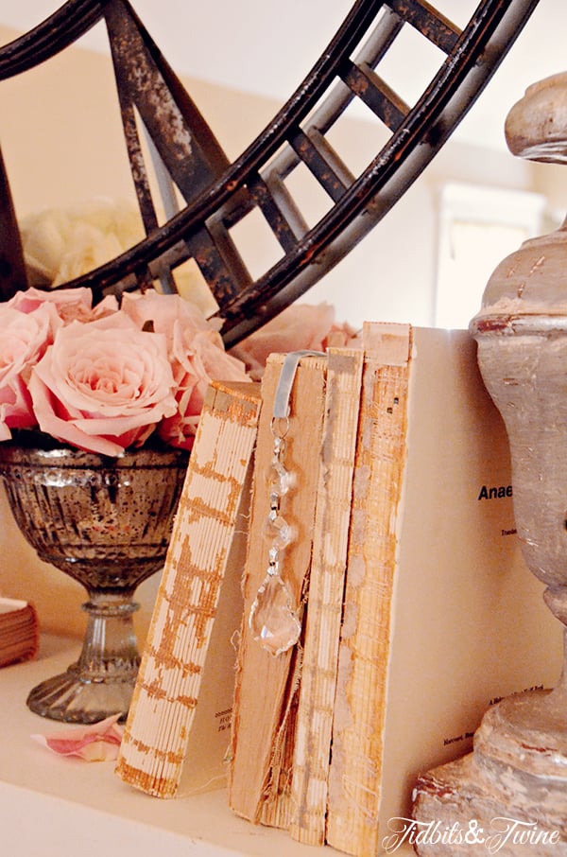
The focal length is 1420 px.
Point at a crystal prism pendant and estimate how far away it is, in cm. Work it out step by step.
Position in the image: (274, 616)
Edges: (270, 572), (278, 654)
Apparent size = √((278 − 270)² + (654 − 572)²) = 82 px
True size ≈ 3.5 cm
Distance from the camera = focal length × true size ÷ apparent size = 1420 × 3.5 ÷ 82 = 60.6 cm
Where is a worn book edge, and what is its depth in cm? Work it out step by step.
Position in the image: (190, 591)
Edges: (145, 790), (238, 384)
Apparent size = √((238 − 145)² + (790 − 384)²) = 417 px
True size ≈ 18.6 cm
Distance from the camera = focal length × true size ÷ apparent size = 1420 × 18.6 ÷ 417 = 63.3 cm
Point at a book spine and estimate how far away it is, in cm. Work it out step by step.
Position in the image: (324, 599)
Edges: (305, 841), (343, 349)
Apparent size = √((343 − 305)² + (841 − 349)²) = 493 px
True size ≈ 20.6 cm
Distance from the camera = focal length × true size ÷ apparent size = 1420 × 20.6 ÷ 493 = 59.3 cm
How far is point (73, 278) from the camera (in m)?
0.882
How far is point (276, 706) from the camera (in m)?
0.604
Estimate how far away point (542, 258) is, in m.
0.548
